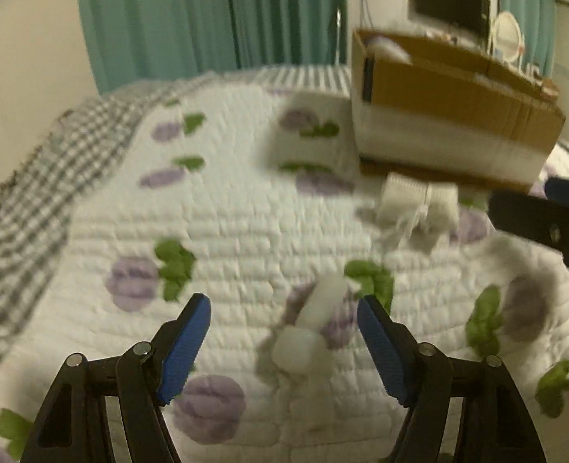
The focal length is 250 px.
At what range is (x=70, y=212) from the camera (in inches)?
7.42

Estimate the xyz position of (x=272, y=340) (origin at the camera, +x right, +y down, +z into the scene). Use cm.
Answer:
(-0.7, 6.2, 13.5)

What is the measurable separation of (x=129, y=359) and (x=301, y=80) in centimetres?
42.8

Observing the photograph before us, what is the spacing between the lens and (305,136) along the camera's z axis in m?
0.260

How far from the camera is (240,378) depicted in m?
0.123

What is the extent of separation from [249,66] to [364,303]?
2220mm

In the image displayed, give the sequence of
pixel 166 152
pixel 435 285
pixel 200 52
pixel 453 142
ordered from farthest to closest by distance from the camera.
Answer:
1. pixel 200 52
2. pixel 166 152
3. pixel 453 142
4. pixel 435 285

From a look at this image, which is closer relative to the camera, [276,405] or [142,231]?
[276,405]

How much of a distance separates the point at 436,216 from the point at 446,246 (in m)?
0.028

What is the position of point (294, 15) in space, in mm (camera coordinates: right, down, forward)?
(81, -1711, 1463)

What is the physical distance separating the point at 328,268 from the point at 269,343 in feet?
0.186

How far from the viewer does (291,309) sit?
0.470ft

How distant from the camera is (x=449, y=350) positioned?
113 millimetres

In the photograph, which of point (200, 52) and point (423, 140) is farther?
point (200, 52)

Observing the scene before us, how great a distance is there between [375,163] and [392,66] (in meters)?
0.091

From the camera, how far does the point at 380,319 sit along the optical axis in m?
0.092

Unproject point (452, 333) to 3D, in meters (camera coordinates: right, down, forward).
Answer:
(0.100, 0.060, 0.117)

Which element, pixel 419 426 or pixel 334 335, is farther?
pixel 334 335

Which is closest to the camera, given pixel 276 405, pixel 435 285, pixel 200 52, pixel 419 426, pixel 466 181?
pixel 419 426

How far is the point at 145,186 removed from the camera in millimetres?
194

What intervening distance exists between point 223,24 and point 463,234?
200.3cm

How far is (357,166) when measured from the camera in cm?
22.9

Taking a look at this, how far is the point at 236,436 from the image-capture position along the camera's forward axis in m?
0.102
